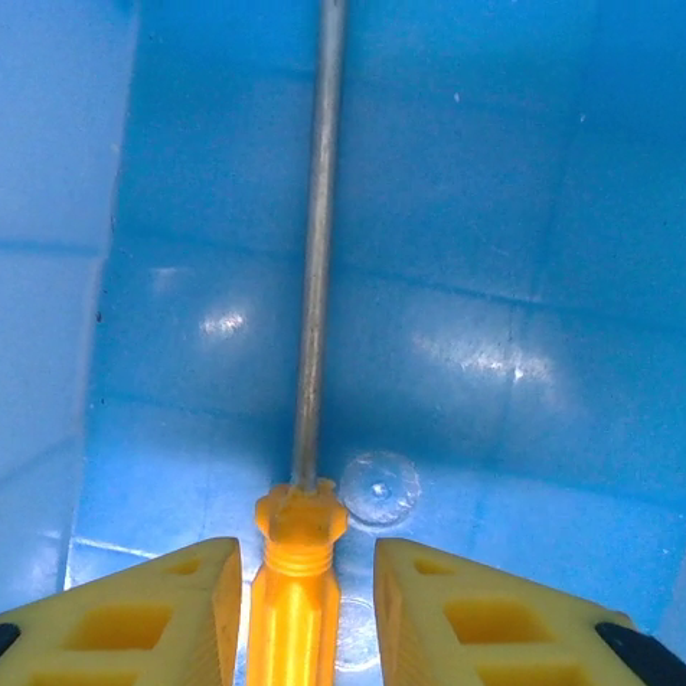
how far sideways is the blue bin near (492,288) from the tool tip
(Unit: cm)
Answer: 3.5 cm right
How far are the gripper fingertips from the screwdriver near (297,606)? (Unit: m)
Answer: 0.013 m
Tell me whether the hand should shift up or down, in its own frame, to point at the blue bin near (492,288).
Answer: up
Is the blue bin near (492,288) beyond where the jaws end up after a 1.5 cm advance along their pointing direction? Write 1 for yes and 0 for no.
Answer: 1
